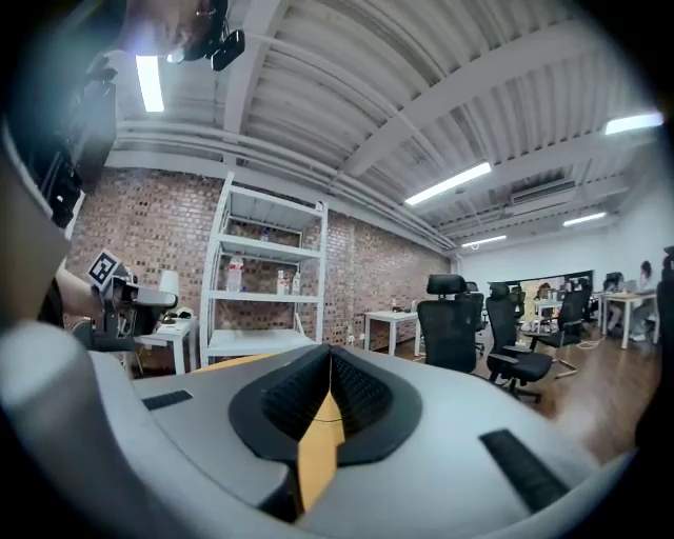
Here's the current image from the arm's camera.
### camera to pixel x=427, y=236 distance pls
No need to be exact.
3.4 m

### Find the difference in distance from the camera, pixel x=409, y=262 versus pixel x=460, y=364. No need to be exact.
2.4 m

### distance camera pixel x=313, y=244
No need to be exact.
2.1 m

